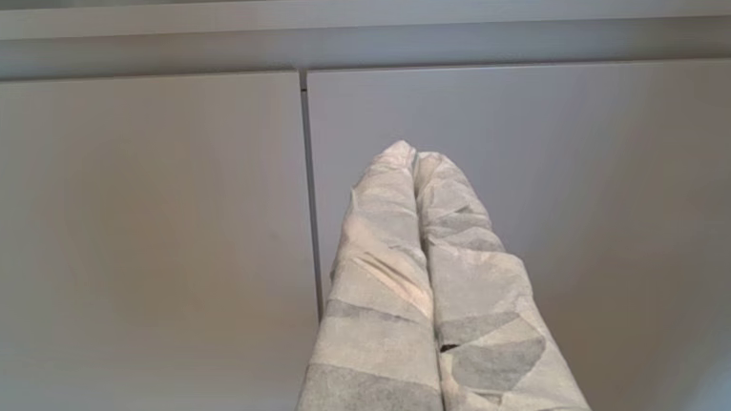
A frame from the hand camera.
Give me the depth of the cabinet doors near (34, 284).
A. 29.9 cm
B. 48.6 cm
Answer: B.
The spot at pixel (87, 116) is how far from the camera?
A. 9.0 cm
B. 39.7 cm
C. 18.9 cm
D. 83.3 cm
Answer: B.
How far do you reckon the cabinet doors near (34, 284) is from the spot at pixel (660, 367)?
A. 13.8 cm
B. 27.7 cm
C. 110.5 cm
D. 55.3 cm
Answer: D.
Which sits in front relative to the camera, the spot at pixel (64, 336) or the spot at pixel (89, 82)?
A. the spot at pixel (64, 336)
B. the spot at pixel (89, 82)
Answer: B.
distance camera the spot at pixel (211, 407)
A. 32.6 cm
B. 18.1 cm
C. 58.9 cm
Answer: C.
Along the viewing direction, how far away is the spot at pixel (660, 367)?
A. 33.5 cm
B. 57.7 cm
Answer: B.
